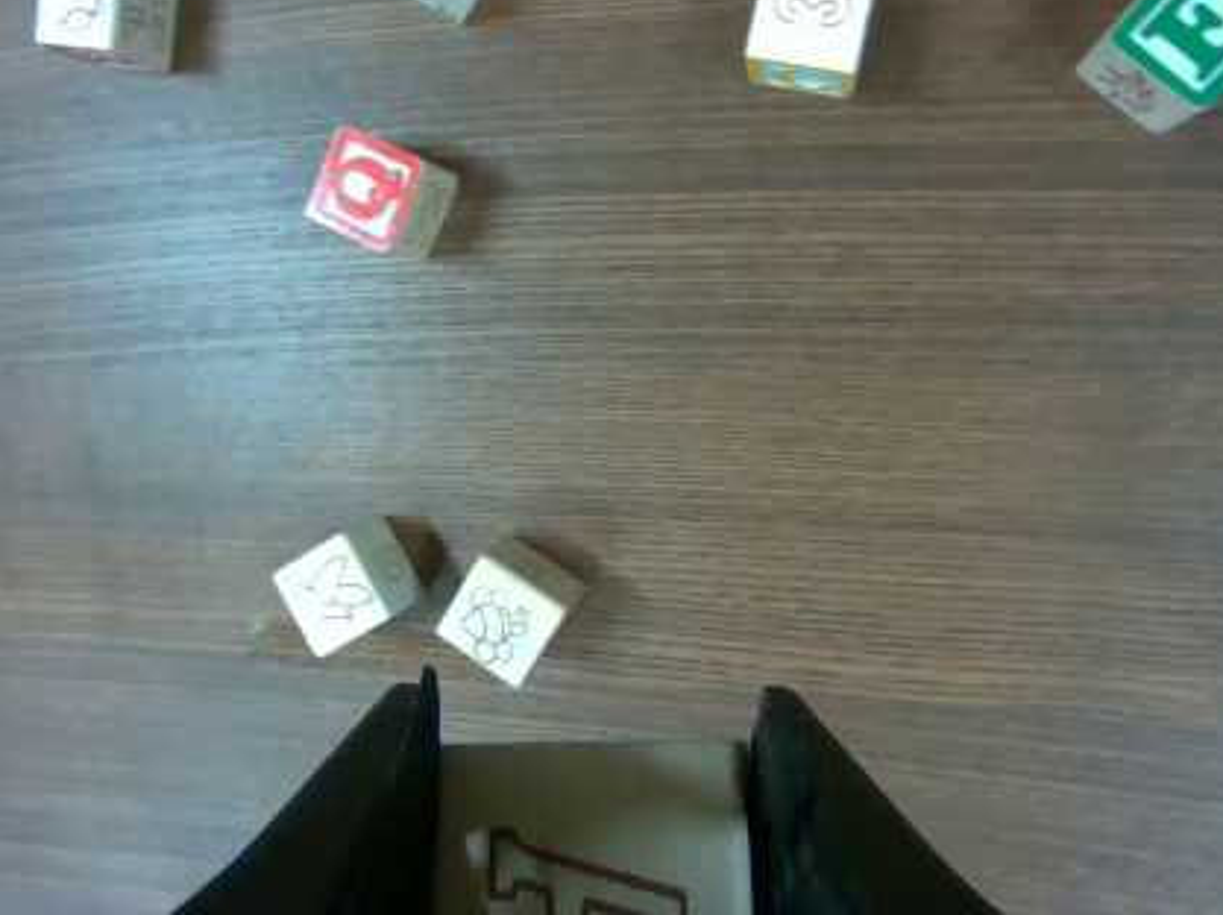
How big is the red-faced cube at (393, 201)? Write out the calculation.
Physical size: about 3.8 cm
Opposite edges: (323, 170), (440, 223)
Size in pixels = sqrt((440 - 323)^2 + (223 - 170)^2) = 128 px
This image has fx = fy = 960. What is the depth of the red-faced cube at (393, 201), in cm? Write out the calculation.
Depth = focal length * physical size / size in pixels = 960 * 3.8 / 128 = 28.5 cm
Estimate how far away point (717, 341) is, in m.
0.290
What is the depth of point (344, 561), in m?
0.287
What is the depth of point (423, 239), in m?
0.297
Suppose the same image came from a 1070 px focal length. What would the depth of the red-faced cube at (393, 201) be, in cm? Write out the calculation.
Depth = focal length * physical size / size in pixels = 1070 * 3.8 / 128 = 31.8 cm
